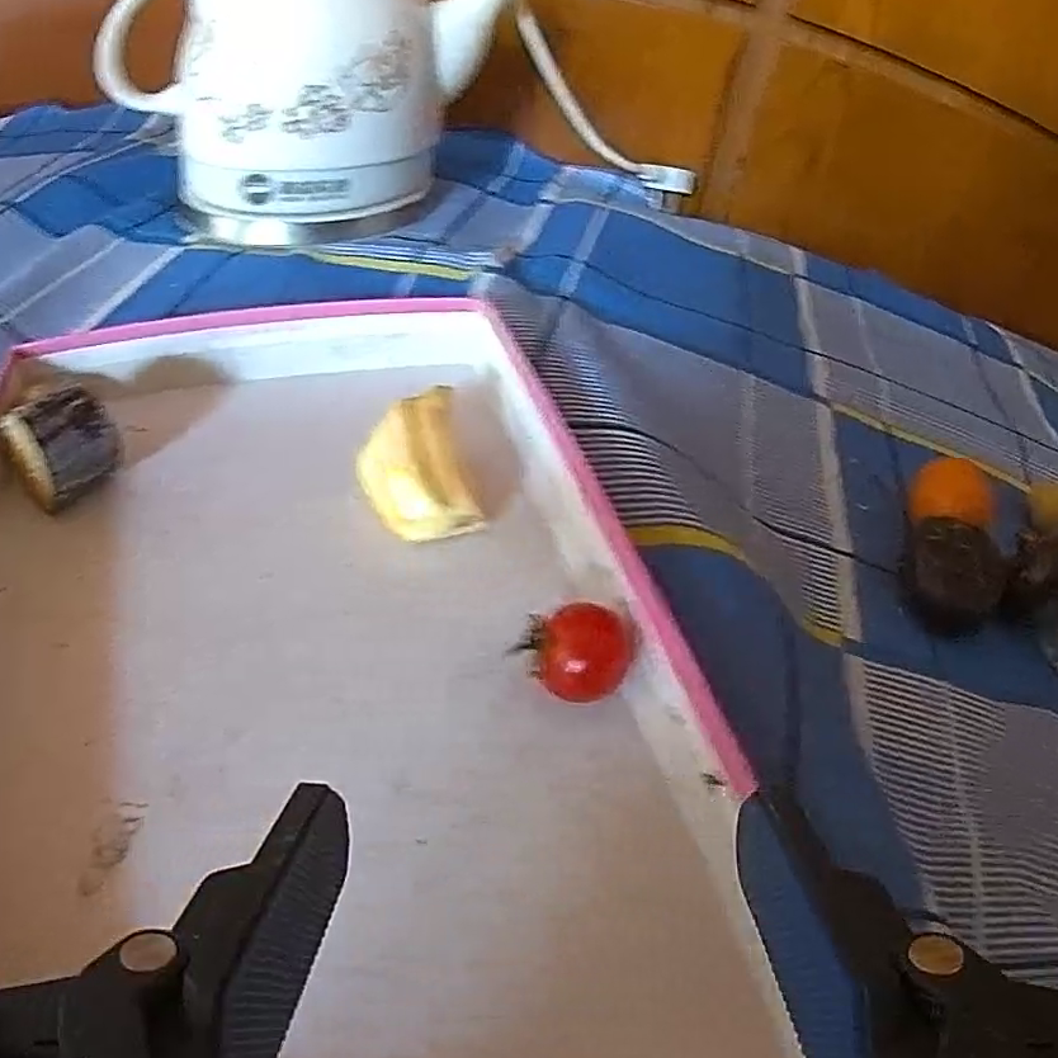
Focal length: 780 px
Query: Turned a quarter turn clockwise, would the white kettle at pixel (319, 65) sit above the small red tomato at pixel (580, 648) in the picture?
[A] yes [B] no
Result: [A] yes
Query: Viewed upside down, would the small red tomato at pixel (580, 648) look lower in the photo than the white kettle at pixel (319, 65)?
[A] yes [B] no
Result: [B] no
Query: If you rotated the image a full 360 degrees, which side of the white kettle at pixel (319, 65) would the small red tomato at pixel (580, 648) be on, right or left?
[A] left [B] right
Result: [B] right
